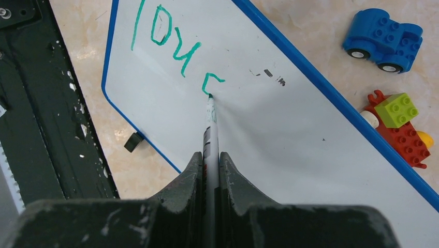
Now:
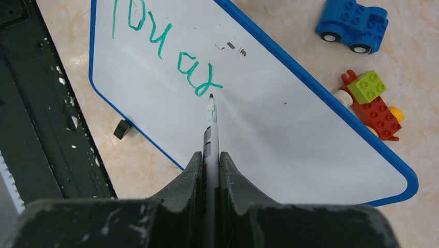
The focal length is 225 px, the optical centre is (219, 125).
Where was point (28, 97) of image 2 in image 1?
[37, 102]
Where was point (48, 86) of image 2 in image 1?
[58, 91]
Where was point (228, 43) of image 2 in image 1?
[265, 70]
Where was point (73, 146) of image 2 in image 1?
[81, 156]
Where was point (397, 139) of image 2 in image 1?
[424, 166]
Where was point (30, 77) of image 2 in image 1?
[39, 81]
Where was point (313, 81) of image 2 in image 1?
[363, 121]
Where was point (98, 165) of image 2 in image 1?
[106, 176]
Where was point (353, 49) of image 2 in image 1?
[382, 68]
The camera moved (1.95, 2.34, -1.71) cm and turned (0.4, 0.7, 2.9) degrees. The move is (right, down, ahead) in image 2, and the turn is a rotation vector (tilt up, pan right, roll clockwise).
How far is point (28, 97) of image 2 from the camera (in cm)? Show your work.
In image 1: (37, 102)
Lens distortion: small
With the camera's turn undone = (37, 102) rotated by (-0.4, -0.7, -2.9) degrees = (32, 113)
Disparity in y = 113 − 97 = 16 px
Pixels from centre = 113 − 125 = -12 px
Depth = (focal length × move down − pixels from centre × move ahead) / disparity = (225 × 2.34 − (-12) × (-1.71)) / 16 = (526.5 − 20.52) / 16 = 505.98 / 16 = 31.6 cm
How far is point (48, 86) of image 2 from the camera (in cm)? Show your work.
In image 1: (58, 91)
Lens distortion: small
With the camera's turn undone = (58, 91) rotated by (-0.4, -0.7, -2.9) degrees = (52, 101)
Disparity in y = 101 − 86 = 15 px
Pixels from centre = 101 − 125 = -24 px
Depth = (focal length × move down − pixels from centre × move ahead) / disparity = (225 × 2.34 − (-24) × (-1.71)) / 15 = (526.5 − 41.04) / 15 = 485.46 / 15 = 32.4 cm
